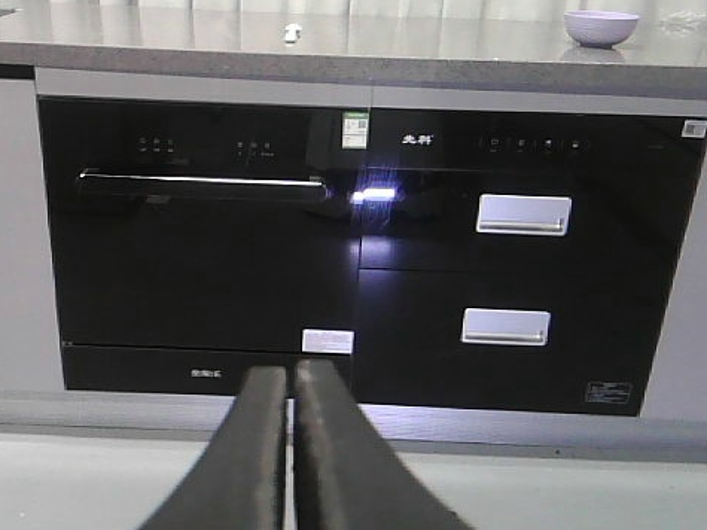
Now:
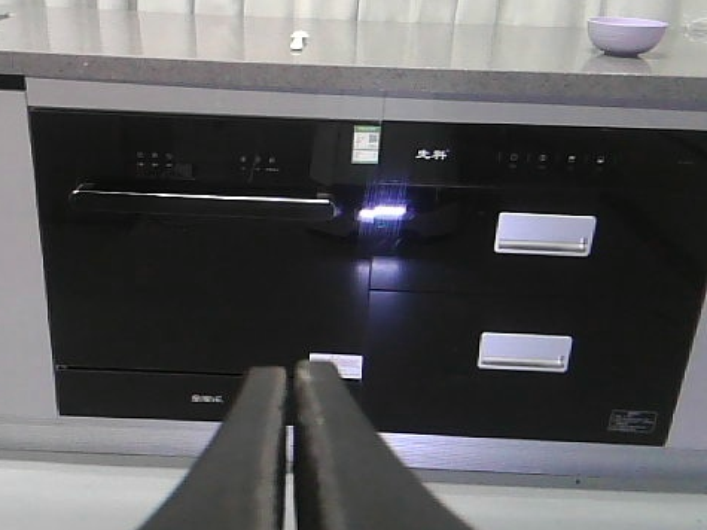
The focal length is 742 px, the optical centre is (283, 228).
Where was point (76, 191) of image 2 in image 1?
[83, 175]
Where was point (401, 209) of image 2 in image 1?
[391, 191]
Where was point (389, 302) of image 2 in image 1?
[378, 281]
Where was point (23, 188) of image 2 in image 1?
[32, 172]
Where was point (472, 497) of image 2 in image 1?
[459, 468]
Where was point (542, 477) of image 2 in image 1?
[524, 447]
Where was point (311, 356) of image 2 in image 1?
[305, 333]
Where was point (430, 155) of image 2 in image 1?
[416, 140]
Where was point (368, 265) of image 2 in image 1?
[358, 245]
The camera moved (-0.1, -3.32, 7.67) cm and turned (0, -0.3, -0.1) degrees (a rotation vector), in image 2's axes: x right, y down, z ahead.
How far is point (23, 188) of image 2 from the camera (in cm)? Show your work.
Same point in image 1: (32, 172)
Lens distortion: small
With the camera's turn undone = (32, 172) rotated by (0, 0.3, 0.1) degrees = (36, 172)
Parallax in y = 172 − 188 = -16 px
Pixels from centre = 172 − 228 = -56 px
Depth = (focal length × move down − pixels from centre × move ahead) ÷ parallax = (742 × (-3.32) − (-56) × 7.67) ÷ (-16) = (-2463.44 − (-429.52)) ÷ (-16) = -2033.92 ÷ (-16) = 127.1 cm
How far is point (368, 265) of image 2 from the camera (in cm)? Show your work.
Same point in image 1: (358, 245)
Lens distortion: small
With the camera's turn undone = (358, 245) rotated by (0, 0.3, 0.1) degrees = (362, 245)
Parallax in y = 245 − 265 = -20 px
Pixels from centre = 245 − 228 = 17 px
Depth = (focal length × move down − pixels from centre × move ahead) ÷ parallax = (742 × (-3.32) − 17 × 7.67) ÷ (-20) = (-2463.44 − 130.39) ÷ (-20) = -2593.83 ÷ (-20) = 129.7 cm
